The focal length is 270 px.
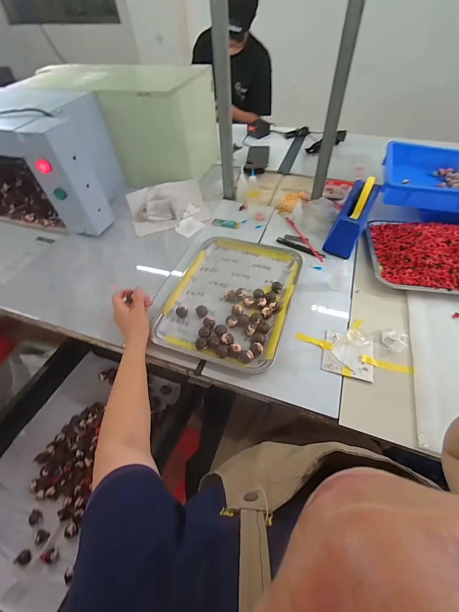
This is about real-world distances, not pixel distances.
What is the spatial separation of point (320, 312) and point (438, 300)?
10.36 inches

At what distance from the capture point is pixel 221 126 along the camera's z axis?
0.76 m

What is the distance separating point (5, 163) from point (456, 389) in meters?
1.40

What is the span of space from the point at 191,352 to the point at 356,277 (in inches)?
16.66

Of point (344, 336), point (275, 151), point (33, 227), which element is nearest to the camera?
point (344, 336)

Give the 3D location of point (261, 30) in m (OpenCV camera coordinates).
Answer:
(0.166, -1.447, 1.433)

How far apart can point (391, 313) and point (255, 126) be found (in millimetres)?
1022

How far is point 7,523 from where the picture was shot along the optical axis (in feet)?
2.03

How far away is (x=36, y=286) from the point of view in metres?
0.70

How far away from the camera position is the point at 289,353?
21.28 inches

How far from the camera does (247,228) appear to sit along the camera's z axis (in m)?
0.79

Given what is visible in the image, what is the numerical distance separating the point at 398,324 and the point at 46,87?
4.287ft

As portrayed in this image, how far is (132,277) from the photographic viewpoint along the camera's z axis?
0.69 meters

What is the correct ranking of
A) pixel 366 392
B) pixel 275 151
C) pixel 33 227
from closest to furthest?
pixel 366 392 → pixel 33 227 → pixel 275 151

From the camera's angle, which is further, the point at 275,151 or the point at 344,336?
the point at 275,151

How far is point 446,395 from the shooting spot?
471mm

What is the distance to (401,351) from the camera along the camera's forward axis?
0.52 meters

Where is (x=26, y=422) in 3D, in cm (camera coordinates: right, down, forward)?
(-53.6, 30.7, 72.0)

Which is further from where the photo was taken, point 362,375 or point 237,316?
point 237,316

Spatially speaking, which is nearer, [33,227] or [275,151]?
[33,227]

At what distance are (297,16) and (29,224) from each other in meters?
1.62

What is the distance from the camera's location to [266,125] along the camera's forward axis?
3.908 ft

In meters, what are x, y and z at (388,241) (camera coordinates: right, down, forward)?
(0.402, -0.164, 0.690)
